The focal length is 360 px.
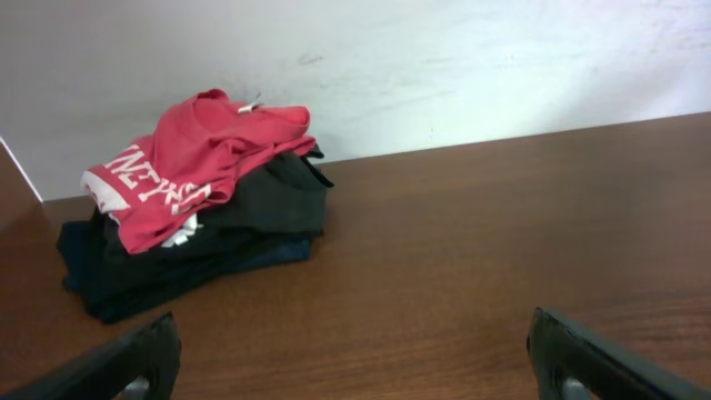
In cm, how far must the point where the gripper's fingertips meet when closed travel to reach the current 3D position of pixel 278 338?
24.4

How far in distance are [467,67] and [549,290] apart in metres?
0.383

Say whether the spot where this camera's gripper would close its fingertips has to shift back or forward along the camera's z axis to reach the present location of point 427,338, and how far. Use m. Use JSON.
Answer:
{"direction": "forward", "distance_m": 0.199}

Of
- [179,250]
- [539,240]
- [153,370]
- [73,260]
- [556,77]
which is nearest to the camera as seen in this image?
[153,370]

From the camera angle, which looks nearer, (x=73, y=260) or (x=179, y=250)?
(x=179, y=250)

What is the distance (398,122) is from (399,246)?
0.272 m

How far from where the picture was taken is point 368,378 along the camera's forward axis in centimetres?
26.9

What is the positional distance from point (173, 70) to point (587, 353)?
62.7 cm

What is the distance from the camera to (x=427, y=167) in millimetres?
570

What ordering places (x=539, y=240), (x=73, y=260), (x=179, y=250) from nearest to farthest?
(x=179, y=250), (x=539, y=240), (x=73, y=260)

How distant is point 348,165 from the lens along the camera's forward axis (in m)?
0.613

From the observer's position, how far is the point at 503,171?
1.717ft

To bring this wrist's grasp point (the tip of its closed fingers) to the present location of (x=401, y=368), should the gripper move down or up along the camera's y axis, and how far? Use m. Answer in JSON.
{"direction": "down", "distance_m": 0.093}

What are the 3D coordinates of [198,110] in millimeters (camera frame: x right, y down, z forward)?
(-198, -113, 448)

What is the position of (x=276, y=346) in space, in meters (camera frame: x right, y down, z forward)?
(-0.069, 0.124, 0.307)

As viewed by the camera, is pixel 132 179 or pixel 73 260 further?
pixel 73 260

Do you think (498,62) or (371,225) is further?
(498,62)

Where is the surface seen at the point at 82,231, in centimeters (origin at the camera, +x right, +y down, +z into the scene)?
(-32.7, 3.6, 42.6)

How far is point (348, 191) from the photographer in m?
0.533

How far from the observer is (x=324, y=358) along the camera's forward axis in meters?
0.290

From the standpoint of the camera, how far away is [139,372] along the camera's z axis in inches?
3.08

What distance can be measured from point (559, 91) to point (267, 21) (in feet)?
1.572

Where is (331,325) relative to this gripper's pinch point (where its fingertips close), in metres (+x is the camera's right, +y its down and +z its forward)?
(-0.021, 0.076, 0.223)

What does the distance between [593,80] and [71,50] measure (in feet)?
2.688

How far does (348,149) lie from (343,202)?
5.94 inches

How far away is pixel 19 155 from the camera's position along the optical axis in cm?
60.8

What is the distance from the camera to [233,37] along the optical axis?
1.752 ft
